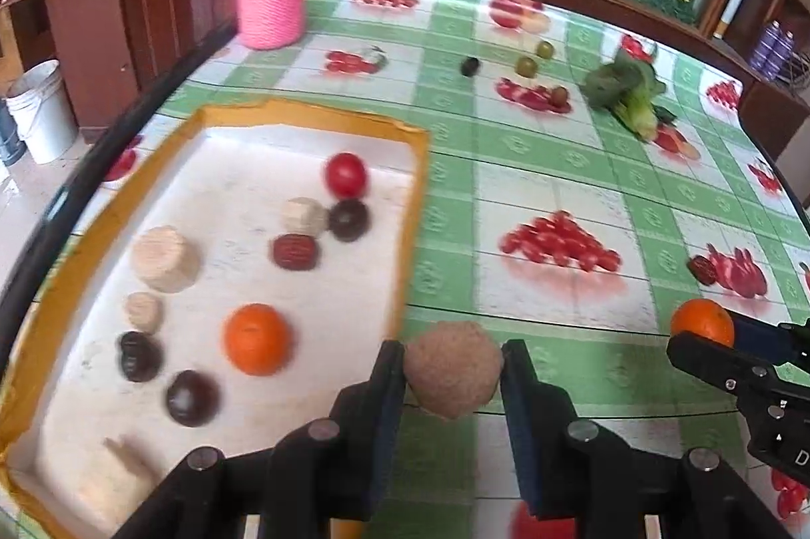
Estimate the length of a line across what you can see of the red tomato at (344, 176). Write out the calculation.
Physical span ≈ 3.0 cm
Edge pixels: (322, 176), (368, 176)
Span in pixels = 368 - 322 = 46 px
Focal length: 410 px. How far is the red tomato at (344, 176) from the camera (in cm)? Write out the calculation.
Depth = focal length * physical span / span in pixels = 410 * 3.0 / 46 = 26.7 cm
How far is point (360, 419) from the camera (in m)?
0.083
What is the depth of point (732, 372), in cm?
13.3
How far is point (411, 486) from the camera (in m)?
0.168
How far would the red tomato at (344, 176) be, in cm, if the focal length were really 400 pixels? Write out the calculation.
Depth = focal length * physical span / span in pixels = 400 * 3.0 / 46 = 26.1 cm
